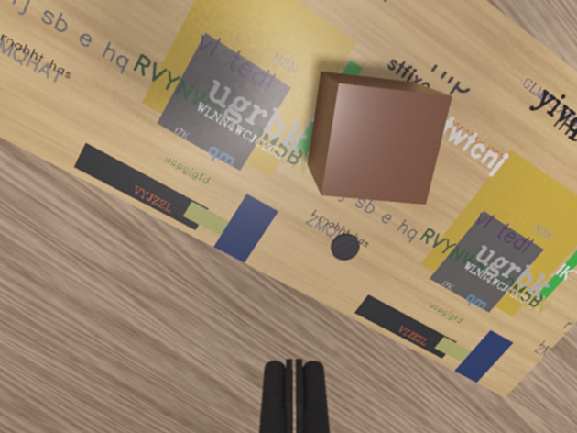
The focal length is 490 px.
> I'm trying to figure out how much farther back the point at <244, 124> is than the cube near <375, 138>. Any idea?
around 2.0 inches
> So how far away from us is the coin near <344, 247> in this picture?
around 13.6 inches
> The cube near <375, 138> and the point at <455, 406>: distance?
around 10.6 inches
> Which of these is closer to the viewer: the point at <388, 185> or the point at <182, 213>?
the point at <388, 185>
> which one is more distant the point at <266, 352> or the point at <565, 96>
the point at <266, 352>
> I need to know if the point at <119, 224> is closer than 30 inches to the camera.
yes
